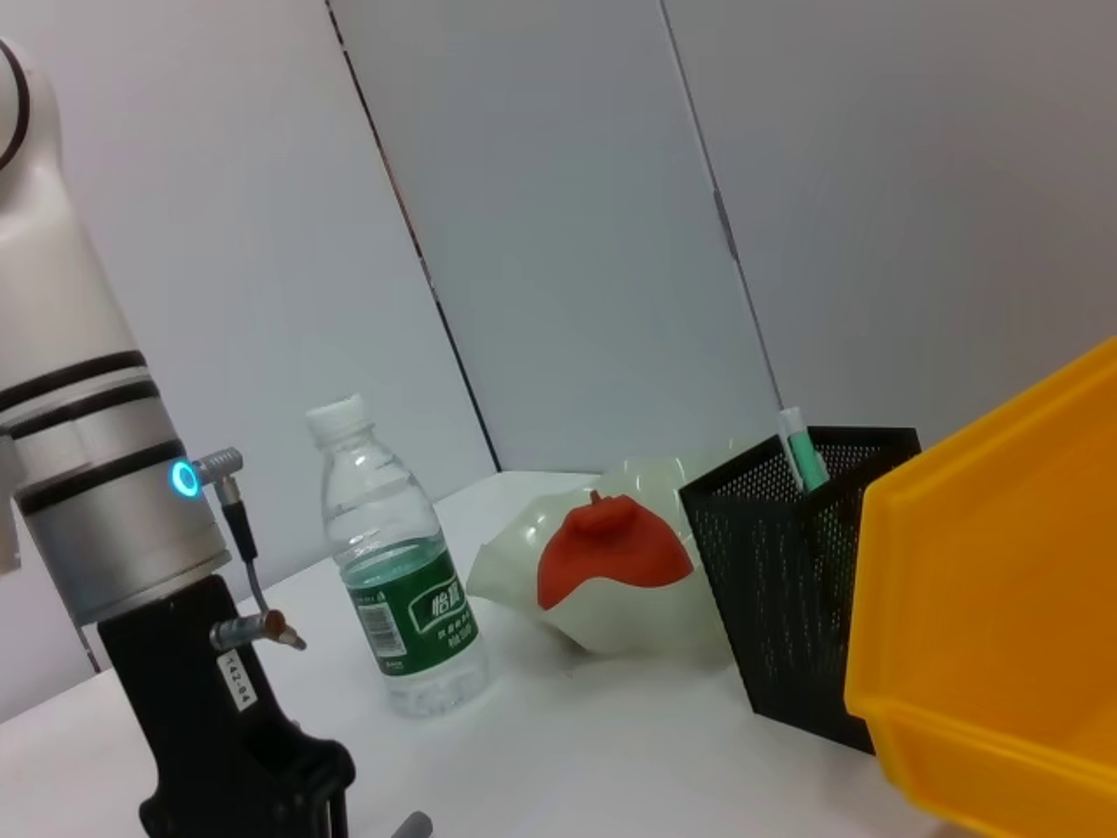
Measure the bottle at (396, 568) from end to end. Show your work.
Real size ≈ 17.6 cm
Edges: (336, 403), (448, 708)
Size in the image = sqrt((448 - 336)^2 + (708 - 403)^2) = 325 px
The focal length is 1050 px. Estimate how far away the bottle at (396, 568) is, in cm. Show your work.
Distance from the camera = focal length * real size / size in the image = 1050 * 17.6 / 325 = 56.9 cm
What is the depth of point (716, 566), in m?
0.45
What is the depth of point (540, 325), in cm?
91.7
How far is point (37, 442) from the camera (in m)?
0.38
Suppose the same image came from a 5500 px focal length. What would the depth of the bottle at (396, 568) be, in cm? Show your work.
Distance from the camera = focal length * real size / size in the image = 5500 * 17.6 / 325 = 297.8 cm
